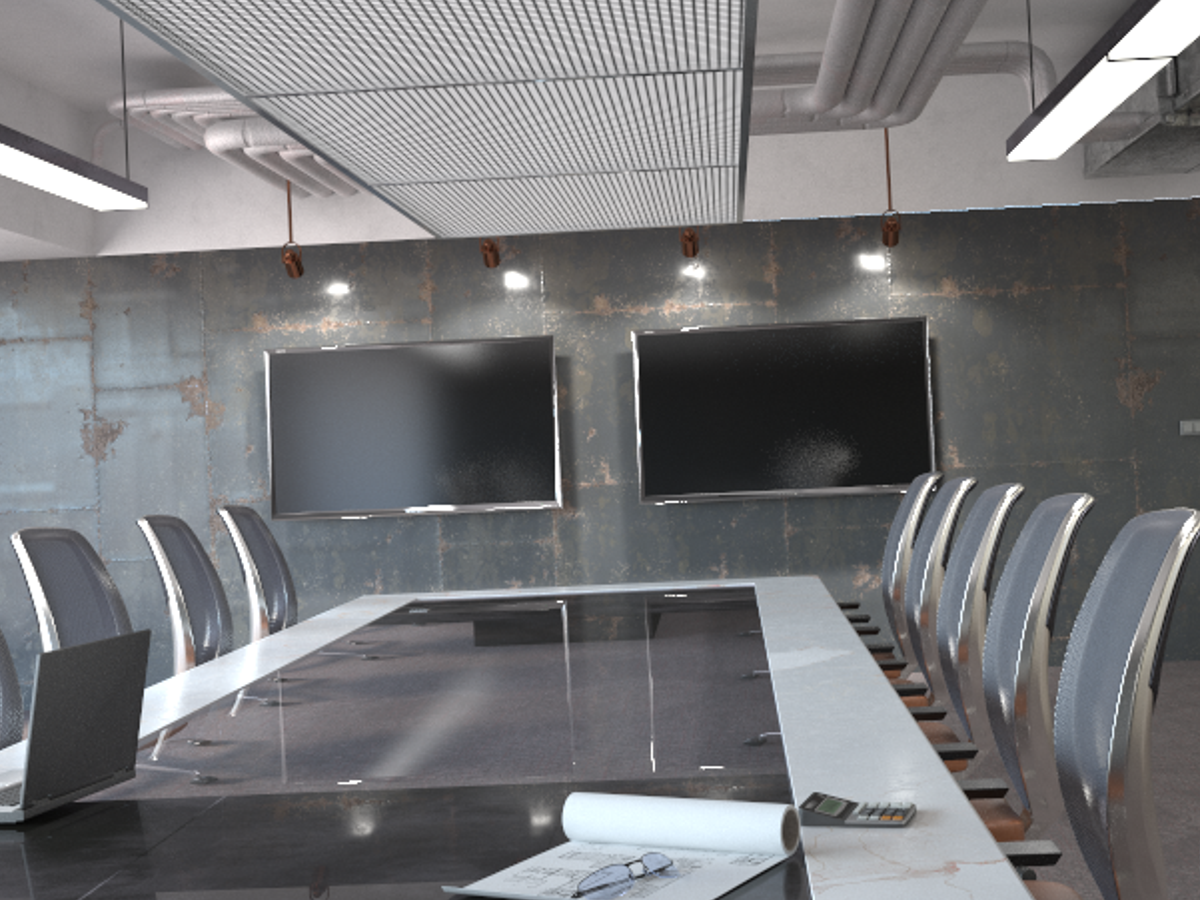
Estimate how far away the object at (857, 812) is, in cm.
265.8
